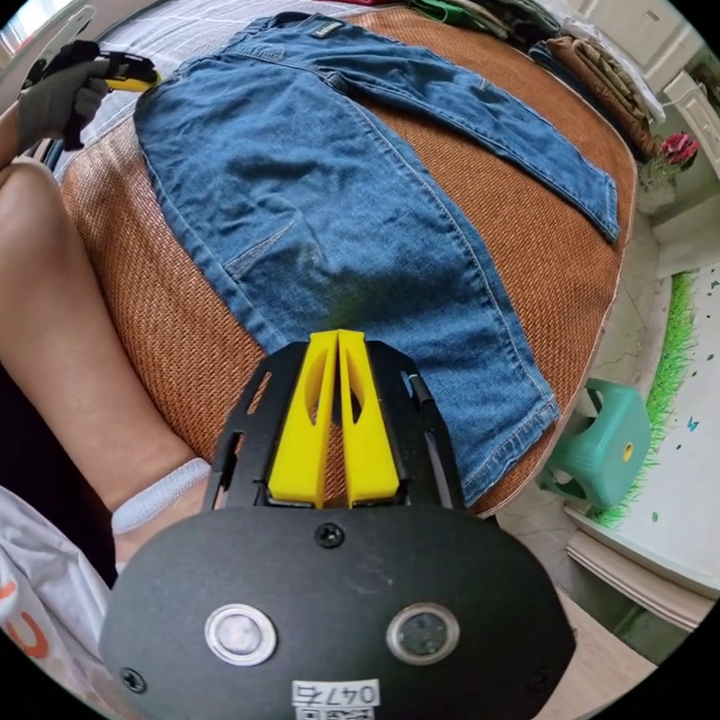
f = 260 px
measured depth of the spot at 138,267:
0.171 meters
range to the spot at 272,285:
0.180 meters
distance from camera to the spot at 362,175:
0.192 meters
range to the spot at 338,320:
0.183 meters
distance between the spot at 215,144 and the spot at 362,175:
0.161 meters
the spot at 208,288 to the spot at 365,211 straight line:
0.140 meters
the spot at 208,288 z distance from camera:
0.178 meters
